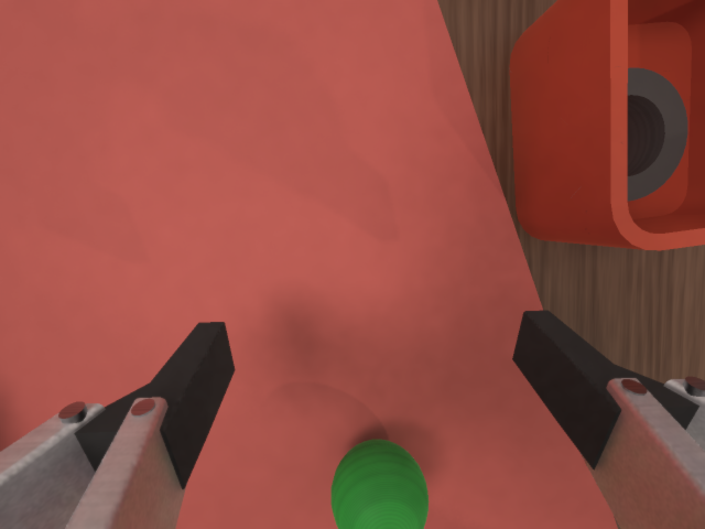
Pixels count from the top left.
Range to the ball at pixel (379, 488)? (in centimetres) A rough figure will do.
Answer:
13
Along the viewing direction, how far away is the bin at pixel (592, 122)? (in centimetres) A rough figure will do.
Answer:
11
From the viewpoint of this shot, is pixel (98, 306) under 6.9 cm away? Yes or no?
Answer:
no
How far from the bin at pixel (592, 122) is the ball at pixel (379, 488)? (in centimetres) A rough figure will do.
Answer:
15
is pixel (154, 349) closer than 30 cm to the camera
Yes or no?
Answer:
yes
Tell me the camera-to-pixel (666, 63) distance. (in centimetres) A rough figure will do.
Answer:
15
